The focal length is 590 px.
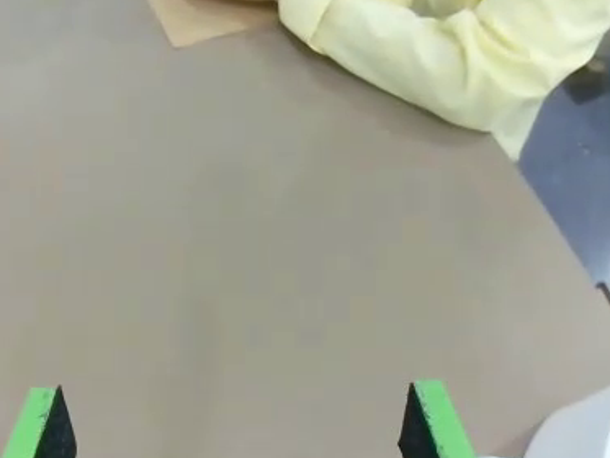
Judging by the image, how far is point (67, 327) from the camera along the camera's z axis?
18.68 inches

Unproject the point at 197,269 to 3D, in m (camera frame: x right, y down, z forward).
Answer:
(-0.095, 0.035, 0.516)

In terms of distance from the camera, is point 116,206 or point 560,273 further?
point 560,273

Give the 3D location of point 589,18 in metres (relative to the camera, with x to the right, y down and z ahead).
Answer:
(0.302, -0.217, 0.548)

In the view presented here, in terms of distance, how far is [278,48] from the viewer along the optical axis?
645mm

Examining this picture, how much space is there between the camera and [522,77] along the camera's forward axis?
0.563 m

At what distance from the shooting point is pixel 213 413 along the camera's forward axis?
0.462 meters

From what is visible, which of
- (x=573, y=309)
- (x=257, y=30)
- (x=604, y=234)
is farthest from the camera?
(x=604, y=234)

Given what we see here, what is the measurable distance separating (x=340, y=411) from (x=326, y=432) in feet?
0.073

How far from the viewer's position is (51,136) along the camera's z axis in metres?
0.557

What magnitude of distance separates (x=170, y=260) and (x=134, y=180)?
91 millimetres

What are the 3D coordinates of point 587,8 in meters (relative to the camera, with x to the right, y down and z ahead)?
(0.298, -0.225, 0.541)

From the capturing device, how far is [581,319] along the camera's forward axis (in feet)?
1.797

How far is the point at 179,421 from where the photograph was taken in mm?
455

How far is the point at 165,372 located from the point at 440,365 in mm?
238

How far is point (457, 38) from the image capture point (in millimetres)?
571

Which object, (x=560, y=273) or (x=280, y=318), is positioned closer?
(x=280, y=318)

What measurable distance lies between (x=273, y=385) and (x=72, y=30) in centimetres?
45.7

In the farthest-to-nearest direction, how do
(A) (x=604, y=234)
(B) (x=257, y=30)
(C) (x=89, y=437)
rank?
(A) (x=604, y=234)
(B) (x=257, y=30)
(C) (x=89, y=437)

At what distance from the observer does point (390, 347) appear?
50.9cm

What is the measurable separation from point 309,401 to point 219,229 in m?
0.174

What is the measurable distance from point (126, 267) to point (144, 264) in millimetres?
16

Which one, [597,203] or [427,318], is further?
[597,203]
